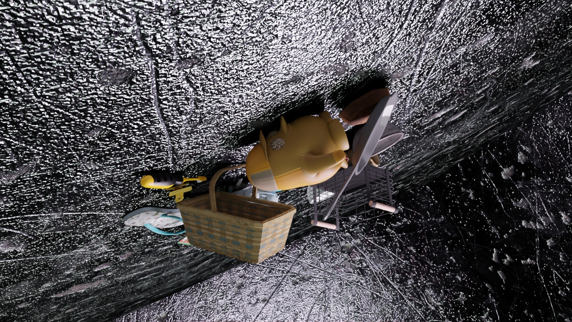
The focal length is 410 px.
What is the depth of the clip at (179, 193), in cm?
90.2
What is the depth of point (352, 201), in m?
1.138
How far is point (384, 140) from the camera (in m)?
1.079
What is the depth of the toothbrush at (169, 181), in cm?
82.3
